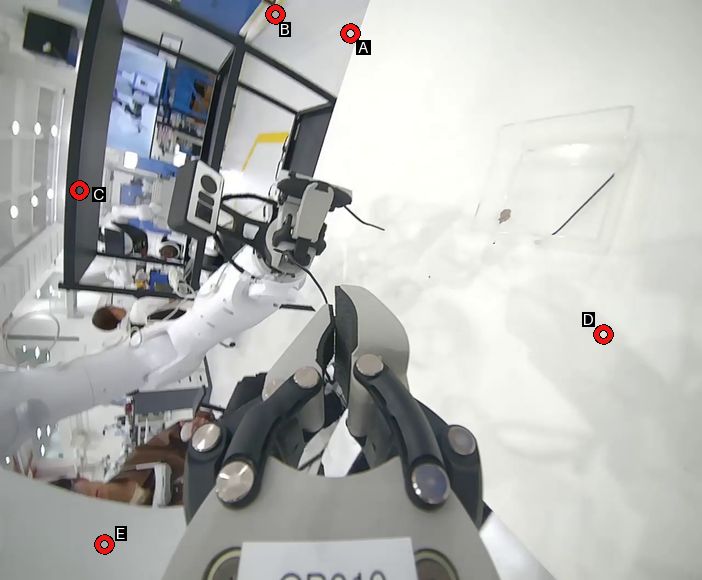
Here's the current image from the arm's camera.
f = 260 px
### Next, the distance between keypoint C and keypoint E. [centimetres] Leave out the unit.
87.0

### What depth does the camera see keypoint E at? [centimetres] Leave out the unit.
26.6

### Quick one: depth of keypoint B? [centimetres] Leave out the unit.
289.3

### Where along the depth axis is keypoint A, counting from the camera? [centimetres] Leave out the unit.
161.7

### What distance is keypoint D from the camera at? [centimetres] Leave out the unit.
18.7

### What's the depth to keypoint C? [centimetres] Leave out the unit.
71.6

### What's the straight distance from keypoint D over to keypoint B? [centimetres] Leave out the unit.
446.4

